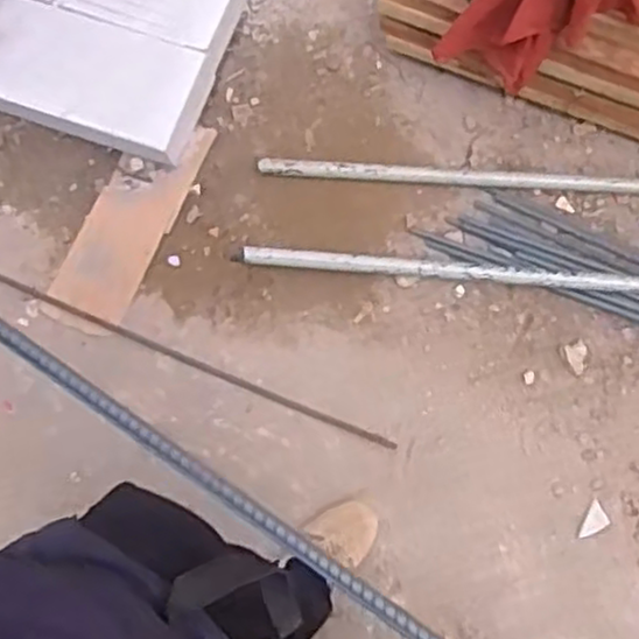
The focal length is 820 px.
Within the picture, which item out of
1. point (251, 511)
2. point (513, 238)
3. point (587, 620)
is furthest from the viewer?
point (513, 238)

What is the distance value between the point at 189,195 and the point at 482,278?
22.81 inches

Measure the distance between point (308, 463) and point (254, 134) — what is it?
0.64 meters

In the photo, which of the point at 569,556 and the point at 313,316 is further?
the point at 313,316

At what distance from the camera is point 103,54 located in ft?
5.06

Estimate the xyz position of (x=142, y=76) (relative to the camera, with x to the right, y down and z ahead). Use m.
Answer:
(-0.331, -0.457, 1.526)

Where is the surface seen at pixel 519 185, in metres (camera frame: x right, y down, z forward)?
(0.373, -0.249, 1.498)

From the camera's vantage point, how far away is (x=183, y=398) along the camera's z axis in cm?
145.8

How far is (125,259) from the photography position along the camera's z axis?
156.9 cm

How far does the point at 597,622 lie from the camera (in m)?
1.31

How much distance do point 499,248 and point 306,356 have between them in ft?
1.33

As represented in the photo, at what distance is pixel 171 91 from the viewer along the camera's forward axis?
4.963 feet

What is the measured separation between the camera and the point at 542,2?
46.42 inches

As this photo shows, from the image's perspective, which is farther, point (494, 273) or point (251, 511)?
point (494, 273)

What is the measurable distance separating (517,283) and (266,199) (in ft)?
1.62

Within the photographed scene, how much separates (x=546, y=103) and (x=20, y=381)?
3.561 feet

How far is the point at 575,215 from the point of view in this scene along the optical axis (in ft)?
4.92

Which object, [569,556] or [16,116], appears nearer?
[569,556]

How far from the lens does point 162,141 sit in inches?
59.13

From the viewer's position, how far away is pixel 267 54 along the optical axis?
5.311ft

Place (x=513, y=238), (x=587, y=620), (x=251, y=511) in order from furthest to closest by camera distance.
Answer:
(x=513, y=238) > (x=587, y=620) > (x=251, y=511)

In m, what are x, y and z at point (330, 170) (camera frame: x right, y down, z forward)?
(0.021, -0.281, 1.529)

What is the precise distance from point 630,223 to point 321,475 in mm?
723
